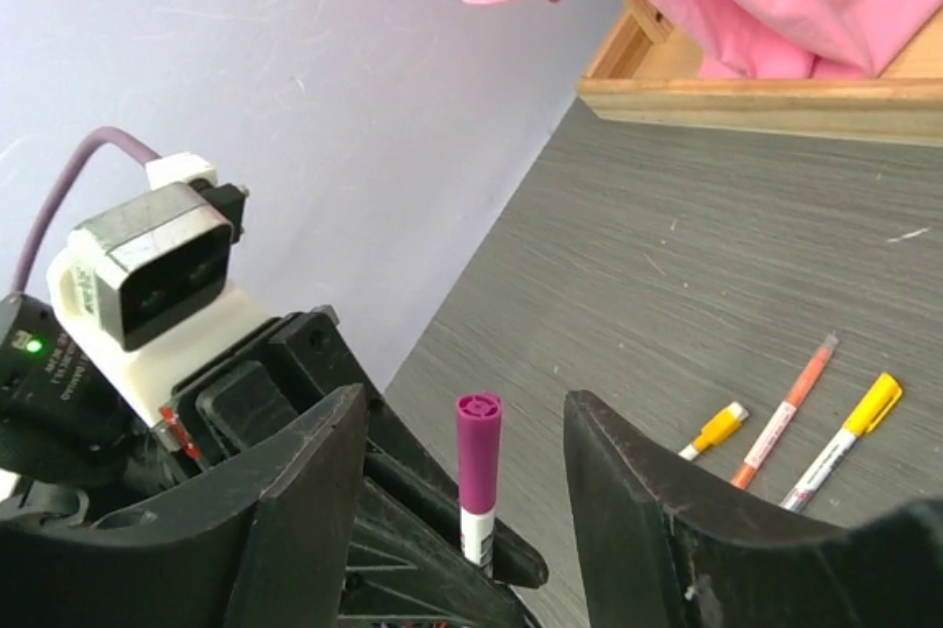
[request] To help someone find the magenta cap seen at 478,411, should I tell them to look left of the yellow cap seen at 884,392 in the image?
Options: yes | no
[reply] yes
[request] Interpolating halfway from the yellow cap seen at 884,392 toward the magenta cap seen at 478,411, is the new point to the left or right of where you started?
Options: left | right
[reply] left
